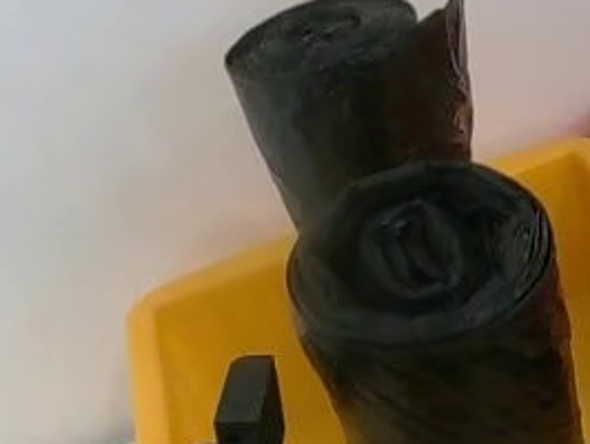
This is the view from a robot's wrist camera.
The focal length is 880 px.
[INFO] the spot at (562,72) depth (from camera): 12.9in
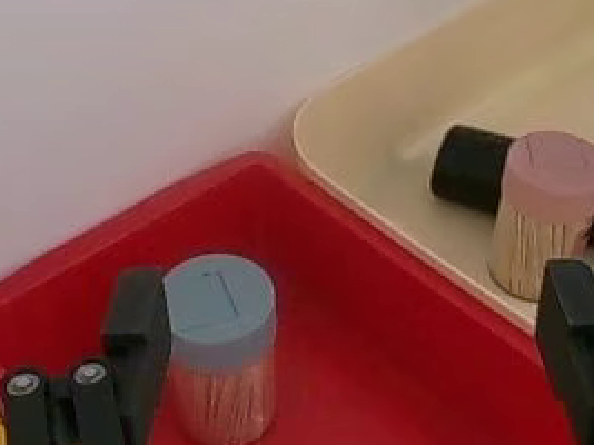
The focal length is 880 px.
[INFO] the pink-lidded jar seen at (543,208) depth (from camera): 17.7in
